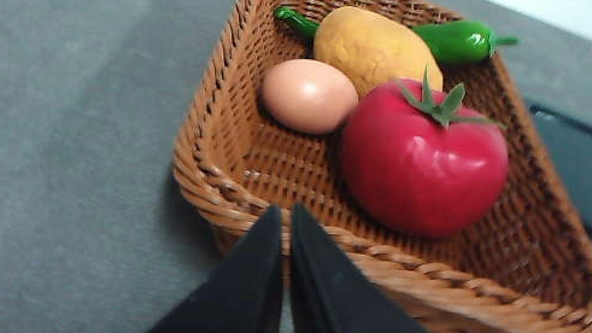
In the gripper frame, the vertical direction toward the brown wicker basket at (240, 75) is down.
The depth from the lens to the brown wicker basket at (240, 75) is 29.3 centimeters.
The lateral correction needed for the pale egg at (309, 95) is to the right.
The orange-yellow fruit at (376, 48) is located 23.9 centimeters from the end effector's fingertips.
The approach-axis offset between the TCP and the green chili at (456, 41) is 28.4 centimeters.
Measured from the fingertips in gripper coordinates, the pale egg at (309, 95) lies 1.2 centimeters to the right, 4.3 centimeters down and 18.8 centimeters forward.
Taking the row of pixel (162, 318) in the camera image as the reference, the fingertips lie above it.
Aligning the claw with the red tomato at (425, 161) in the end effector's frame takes 6.3 centimeters to the right and 5.0 centimeters down.
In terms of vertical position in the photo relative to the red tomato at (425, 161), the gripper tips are further down.
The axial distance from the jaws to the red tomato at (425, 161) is 12.2 centimeters.
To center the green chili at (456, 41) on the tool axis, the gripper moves 12.4 centimeters to the right and 3.8 centimeters down.
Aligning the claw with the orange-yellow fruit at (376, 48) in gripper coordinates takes 5.6 centimeters to the right and 2.7 centimeters down.
